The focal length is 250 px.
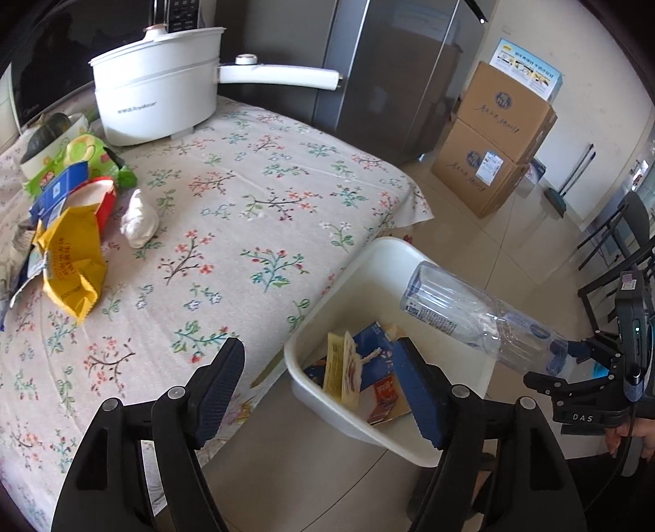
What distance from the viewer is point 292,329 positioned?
192mm

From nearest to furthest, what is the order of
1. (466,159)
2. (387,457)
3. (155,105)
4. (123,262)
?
1. (123,262)
2. (155,105)
3. (387,457)
4. (466,159)

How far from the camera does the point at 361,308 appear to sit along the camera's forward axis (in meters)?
0.425

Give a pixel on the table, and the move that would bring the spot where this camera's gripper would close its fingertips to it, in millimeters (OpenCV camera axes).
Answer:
[254,213], offset (-65, -97, 107)

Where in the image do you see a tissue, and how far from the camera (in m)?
(139, 219), 0.177 m

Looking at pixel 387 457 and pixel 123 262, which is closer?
pixel 123 262

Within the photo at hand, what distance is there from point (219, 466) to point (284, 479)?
0.119 metres

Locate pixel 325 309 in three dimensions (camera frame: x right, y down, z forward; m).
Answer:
(0.005, 0.035, 0.256)

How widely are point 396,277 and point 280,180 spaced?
21.0 centimetres

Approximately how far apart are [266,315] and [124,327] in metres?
0.119

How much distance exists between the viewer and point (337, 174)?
0.982 feet

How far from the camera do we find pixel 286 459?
1.179 feet

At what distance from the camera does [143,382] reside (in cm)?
13.3

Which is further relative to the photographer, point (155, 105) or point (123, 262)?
point (155, 105)

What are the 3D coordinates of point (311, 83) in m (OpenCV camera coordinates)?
(-0.015, -0.325, 0.333)

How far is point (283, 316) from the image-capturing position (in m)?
0.187

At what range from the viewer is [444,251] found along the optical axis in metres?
0.756

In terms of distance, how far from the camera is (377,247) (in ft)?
0.999

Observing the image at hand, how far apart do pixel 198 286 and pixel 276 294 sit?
64mm
